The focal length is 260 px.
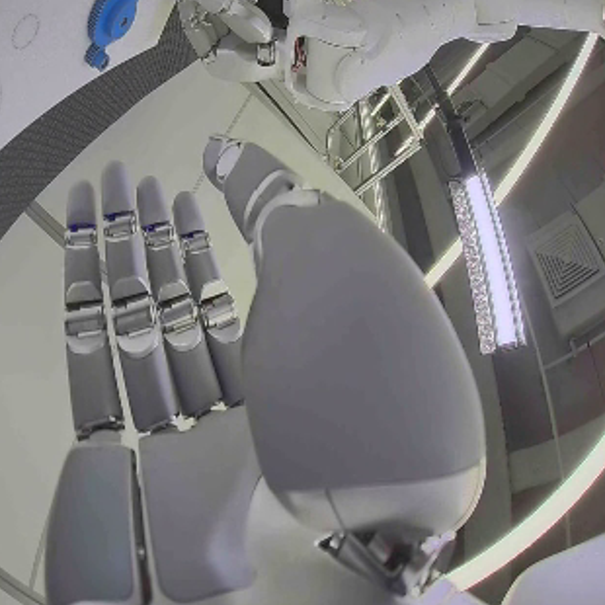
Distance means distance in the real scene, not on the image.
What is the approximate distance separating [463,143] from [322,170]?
81.0 cm

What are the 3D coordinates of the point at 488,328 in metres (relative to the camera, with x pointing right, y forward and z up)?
(0.452, 0.567, -0.066)

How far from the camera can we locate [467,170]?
62.6 centimetres

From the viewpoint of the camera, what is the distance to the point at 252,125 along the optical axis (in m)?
1.247

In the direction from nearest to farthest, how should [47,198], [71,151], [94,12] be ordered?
[94,12] → [71,151] → [47,198]

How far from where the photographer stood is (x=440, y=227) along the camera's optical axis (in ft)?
9.099

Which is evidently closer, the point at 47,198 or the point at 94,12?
the point at 94,12

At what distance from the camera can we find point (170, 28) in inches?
12.03

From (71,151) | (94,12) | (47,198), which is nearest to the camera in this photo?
(94,12)

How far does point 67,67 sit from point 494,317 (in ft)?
2.750

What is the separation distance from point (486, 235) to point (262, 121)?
45.13 inches

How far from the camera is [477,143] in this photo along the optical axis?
111.26 inches

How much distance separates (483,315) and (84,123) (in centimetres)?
86.8

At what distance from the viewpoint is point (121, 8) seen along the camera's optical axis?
14.4cm

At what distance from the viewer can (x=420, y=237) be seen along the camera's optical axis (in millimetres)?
2920

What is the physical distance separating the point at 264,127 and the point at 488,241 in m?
1.139

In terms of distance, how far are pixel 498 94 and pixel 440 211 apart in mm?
1670

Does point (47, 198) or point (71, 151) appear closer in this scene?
point (71, 151)

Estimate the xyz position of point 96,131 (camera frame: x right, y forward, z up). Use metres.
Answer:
(-0.350, 0.322, 0.223)

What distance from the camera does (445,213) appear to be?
273.7 cm

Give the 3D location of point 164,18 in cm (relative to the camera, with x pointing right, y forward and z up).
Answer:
(-19.9, 25.9, 33.1)

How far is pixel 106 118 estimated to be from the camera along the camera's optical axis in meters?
0.330
